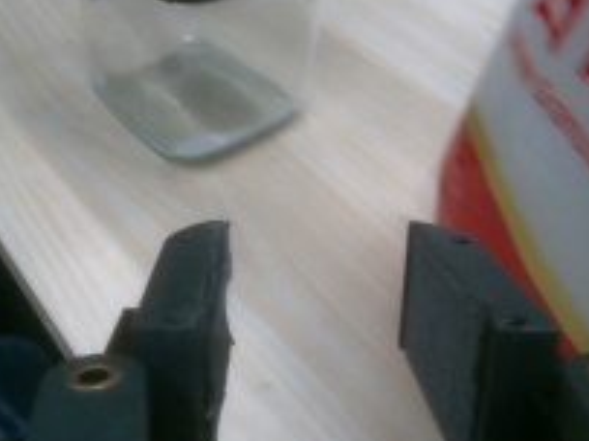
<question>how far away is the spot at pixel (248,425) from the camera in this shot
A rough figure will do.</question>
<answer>Approximately 172 mm.</answer>
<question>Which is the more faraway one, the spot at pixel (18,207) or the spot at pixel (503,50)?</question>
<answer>That would be the spot at pixel (18,207).</answer>
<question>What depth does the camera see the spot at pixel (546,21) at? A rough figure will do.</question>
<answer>The depth is 138 mm.</answer>
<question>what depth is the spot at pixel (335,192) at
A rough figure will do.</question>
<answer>Approximately 237 mm.</answer>
